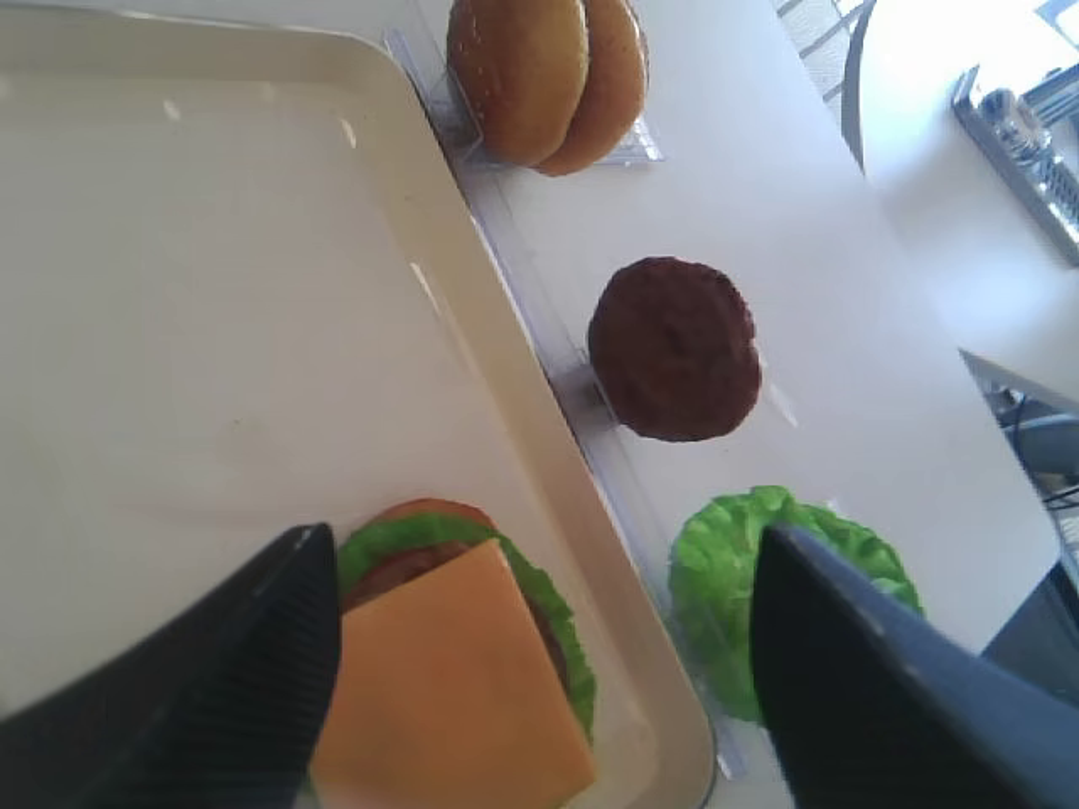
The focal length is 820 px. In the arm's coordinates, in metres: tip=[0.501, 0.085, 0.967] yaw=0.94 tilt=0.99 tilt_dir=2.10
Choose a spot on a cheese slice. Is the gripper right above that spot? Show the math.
Cheese slice: at (450, 715)
Where the gripper would land: (225, 706)
Error right in the image ≈ 0.056 m
Error up in the image ≈ -0.004 m
Image right, in the arm's axes = (cos(yaw), sin(yaw)) = (cos(0.94), sin(0.94)) = (0.590, 0.808)
Image up, in the arm's axes = (-sin(yaw), cos(yaw)) = (-0.808, 0.590)
Move = error right · image right + error up · image up = 0.056 · (0.590, 0.808) + (-0.004) · (-0.808, 0.590) = (0.036, 0.043) m
Goal = tip + move = (0.501, 0.085) + (0.036, 0.043) = (0.537, 0.128) m
Distance to move = √(0.036² + 0.043²) = 0.056 m
Lined up (within 0.02 m)? 0.056 ≥ 0.02, so no
